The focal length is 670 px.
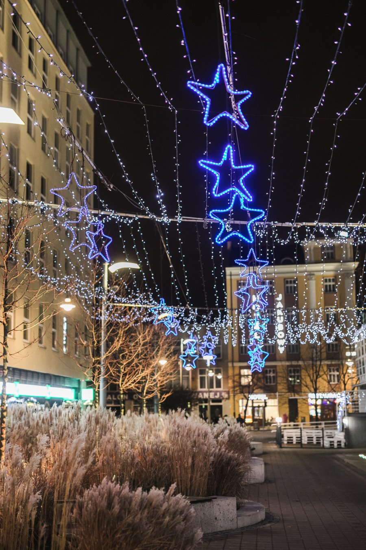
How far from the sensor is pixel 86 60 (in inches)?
1750

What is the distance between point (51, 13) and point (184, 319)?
3088cm

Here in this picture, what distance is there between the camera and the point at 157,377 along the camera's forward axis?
36594 millimetres

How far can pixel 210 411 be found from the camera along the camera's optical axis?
76000mm

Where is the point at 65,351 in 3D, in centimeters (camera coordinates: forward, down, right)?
(3716, 428, -655)

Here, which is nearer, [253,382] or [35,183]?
[35,183]

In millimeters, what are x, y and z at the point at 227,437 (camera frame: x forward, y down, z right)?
(13539, 3289, 911)

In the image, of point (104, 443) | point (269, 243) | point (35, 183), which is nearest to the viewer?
point (104, 443)

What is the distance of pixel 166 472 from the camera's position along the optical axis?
975 centimetres

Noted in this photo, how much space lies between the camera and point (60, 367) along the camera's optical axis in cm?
3644

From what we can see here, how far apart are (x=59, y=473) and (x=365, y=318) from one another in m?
44.9

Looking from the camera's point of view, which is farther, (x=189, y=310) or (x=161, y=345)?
(x=189, y=310)

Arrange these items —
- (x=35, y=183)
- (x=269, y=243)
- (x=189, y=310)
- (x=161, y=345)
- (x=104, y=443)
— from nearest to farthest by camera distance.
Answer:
(x=104, y=443) → (x=35, y=183) → (x=161, y=345) → (x=189, y=310) → (x=269, y=243)

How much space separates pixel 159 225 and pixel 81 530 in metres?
18.1

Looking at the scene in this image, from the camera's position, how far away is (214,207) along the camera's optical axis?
2192 centimetres

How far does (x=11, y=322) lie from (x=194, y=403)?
112 feet

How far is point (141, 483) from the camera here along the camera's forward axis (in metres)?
9.46

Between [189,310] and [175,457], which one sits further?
[189,310]

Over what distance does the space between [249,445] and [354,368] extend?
174ft

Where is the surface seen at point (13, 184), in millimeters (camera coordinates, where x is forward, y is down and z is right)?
(25750, -3497, -6531)

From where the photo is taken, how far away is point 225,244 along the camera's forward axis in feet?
257

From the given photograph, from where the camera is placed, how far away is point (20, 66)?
96.8 ft

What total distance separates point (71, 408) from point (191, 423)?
2332 mm
